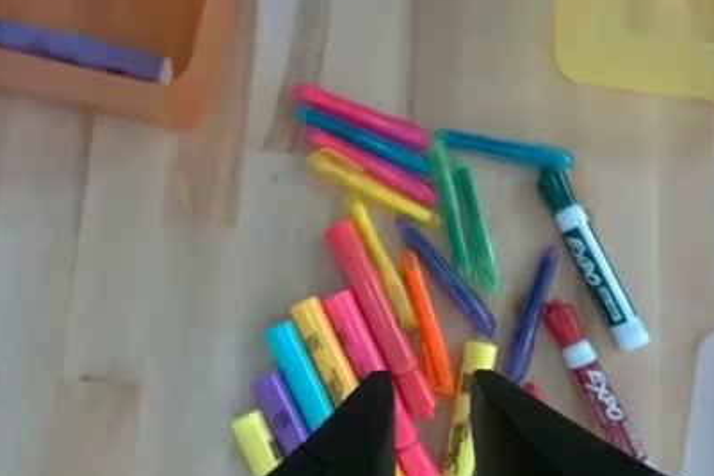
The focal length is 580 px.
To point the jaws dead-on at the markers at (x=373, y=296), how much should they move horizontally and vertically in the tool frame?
1.9 cm to the left, 5.6 cm down.

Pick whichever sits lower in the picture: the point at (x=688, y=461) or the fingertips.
The point at (x=688, y=461).

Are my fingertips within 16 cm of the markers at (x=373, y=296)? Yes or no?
No.

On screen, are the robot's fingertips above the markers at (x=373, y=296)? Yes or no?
No.

